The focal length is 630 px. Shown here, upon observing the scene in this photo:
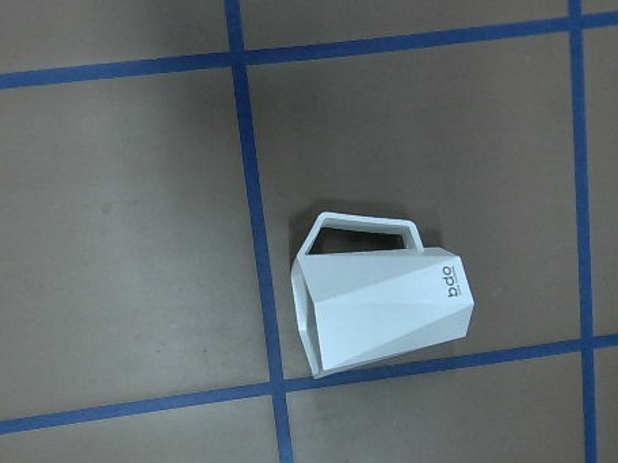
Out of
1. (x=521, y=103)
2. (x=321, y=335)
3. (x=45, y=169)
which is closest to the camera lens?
(x=321, y=335)

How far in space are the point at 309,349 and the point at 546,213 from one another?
0.21 m

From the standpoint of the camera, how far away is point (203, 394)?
46.8 centimetres

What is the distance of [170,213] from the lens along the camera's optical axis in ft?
1.48

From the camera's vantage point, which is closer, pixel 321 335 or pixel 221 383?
pixel 321 335

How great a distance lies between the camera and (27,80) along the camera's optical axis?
1.407ft

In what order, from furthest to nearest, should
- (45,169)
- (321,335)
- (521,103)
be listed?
1. (521,103)
2. (45,169)
3. (321,335)

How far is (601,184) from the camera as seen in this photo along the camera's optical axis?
488mm

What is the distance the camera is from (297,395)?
1.566 feet

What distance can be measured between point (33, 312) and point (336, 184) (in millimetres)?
241

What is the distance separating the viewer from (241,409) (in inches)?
18.60

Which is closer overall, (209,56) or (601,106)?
(209,56)

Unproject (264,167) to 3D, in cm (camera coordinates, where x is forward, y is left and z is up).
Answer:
(45.7, 3.2, 4.6)

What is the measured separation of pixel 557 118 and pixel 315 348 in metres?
0.25

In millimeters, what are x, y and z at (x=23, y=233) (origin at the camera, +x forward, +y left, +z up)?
(440, 204, -1)

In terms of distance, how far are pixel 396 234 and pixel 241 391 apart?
0.17m

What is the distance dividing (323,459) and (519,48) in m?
0.34

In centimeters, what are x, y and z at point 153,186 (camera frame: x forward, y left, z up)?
(44.8, 11.1, 3.2)

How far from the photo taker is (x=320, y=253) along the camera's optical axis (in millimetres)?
467

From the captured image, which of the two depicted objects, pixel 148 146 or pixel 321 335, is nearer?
pixel 321 335

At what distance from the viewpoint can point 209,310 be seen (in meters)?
0.46

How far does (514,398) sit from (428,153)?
20.5 cm

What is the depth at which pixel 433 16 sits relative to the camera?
46.0cm
